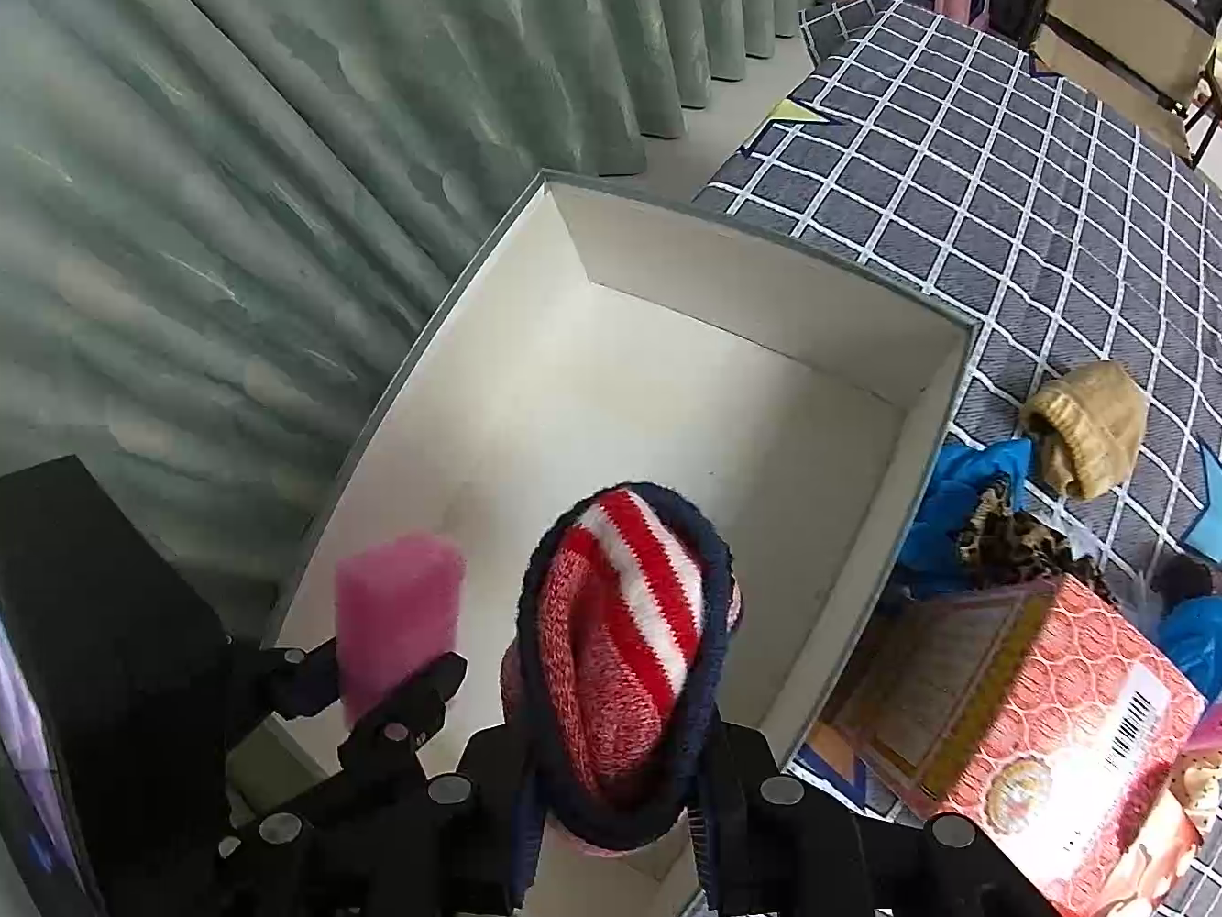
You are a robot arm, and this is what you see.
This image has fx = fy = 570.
### How does the red carton at (1074,718) compare with the tan knit cap at (1084,429) in distance from the camera? Answer farther or closer.
closer

### in this photo, which way does the hat have to slide to end up at the red carton at (1074,718): right or left?
right

### Which direction, right or left, gets the tan knit cap at (1084,429) over to the hat?
left

### Versus the blue cloth at (974,498), is the hat further right or further left in the image?
left

